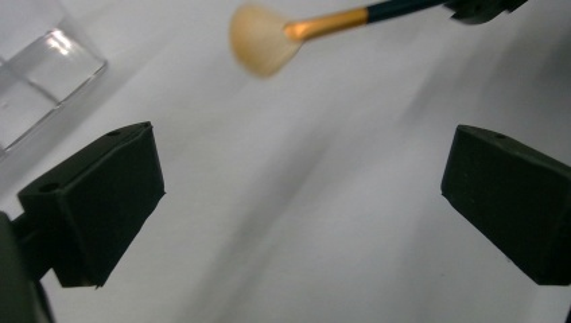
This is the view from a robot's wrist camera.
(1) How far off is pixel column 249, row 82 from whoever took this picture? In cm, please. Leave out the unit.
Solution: 19.9
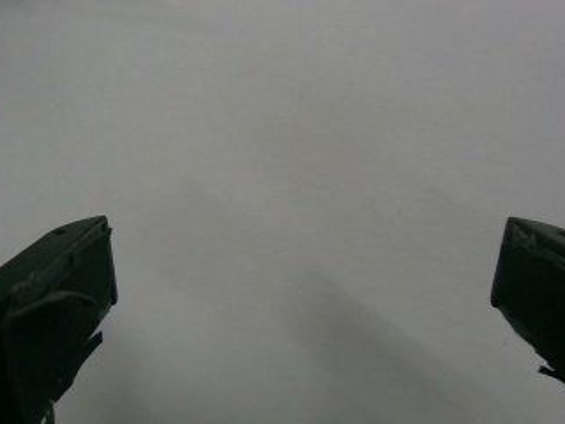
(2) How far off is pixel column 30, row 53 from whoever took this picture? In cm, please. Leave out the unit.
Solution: 21.2
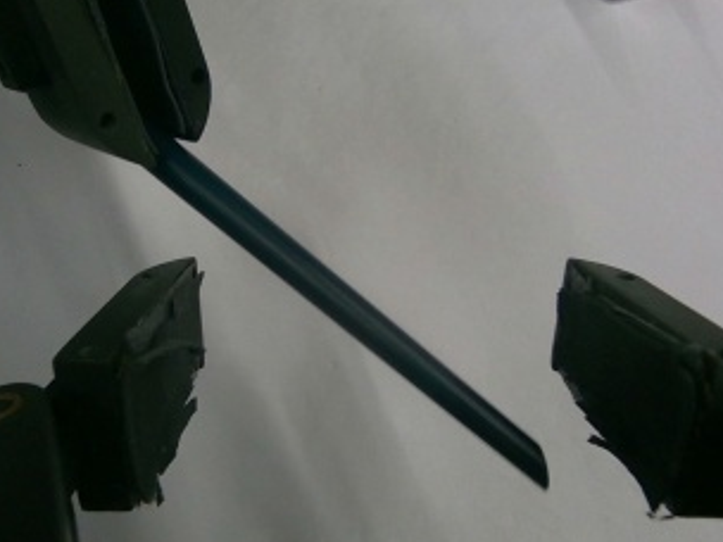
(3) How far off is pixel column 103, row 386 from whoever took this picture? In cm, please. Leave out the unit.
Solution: 6.5
